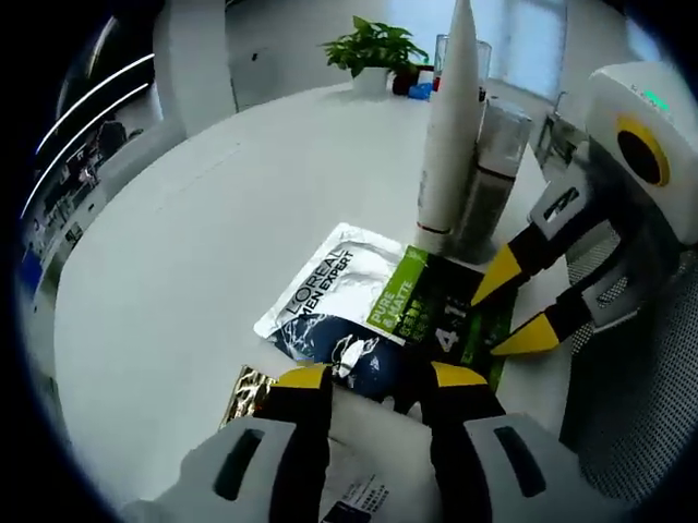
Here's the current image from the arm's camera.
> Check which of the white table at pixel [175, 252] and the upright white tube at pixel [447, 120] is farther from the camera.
It would be the white table.
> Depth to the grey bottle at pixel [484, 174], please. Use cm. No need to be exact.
Roughly 12 cm.
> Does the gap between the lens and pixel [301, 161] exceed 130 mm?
Yes
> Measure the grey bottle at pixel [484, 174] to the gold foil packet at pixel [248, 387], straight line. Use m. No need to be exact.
I'd say 0.20 m.
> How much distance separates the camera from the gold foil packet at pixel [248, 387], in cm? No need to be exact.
12 cm, roughly.
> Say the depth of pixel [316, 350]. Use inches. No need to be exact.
Approximately 5 in.
